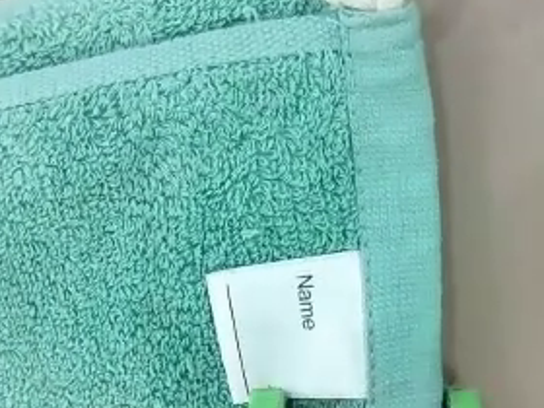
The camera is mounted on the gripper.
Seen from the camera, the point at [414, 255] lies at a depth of 13.9 cm.
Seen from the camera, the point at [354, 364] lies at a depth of 13.9 cm.
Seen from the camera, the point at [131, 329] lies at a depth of 15.4 cm.
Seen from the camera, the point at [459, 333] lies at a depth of 15.0 cm.
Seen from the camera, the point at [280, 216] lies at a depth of 14.5 cm.
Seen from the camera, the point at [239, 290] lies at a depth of 14.7 cm.
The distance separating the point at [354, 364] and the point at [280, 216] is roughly 3.4 cm.
